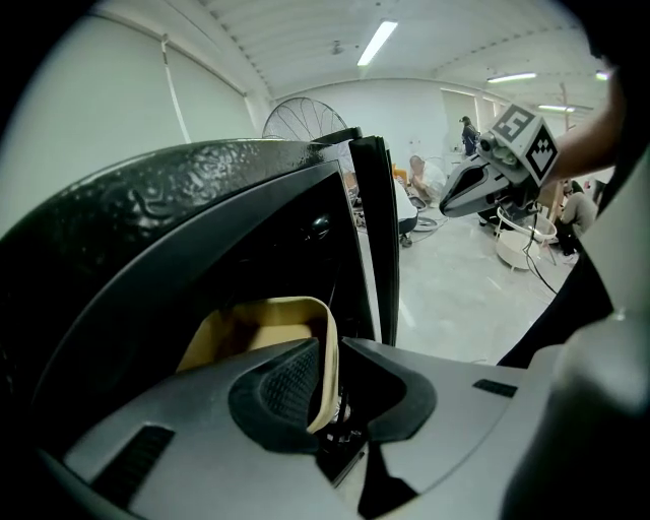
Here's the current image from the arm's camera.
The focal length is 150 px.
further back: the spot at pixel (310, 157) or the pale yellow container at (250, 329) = pale yellow container at (250, 329)
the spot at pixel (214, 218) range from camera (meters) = 0.040
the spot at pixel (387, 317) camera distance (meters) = 0.390
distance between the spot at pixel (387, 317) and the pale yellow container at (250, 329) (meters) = 0.354
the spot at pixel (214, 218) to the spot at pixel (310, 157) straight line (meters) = 0.100
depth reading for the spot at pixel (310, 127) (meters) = 0.745
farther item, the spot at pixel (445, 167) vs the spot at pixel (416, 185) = spot at pixel (445, 167)
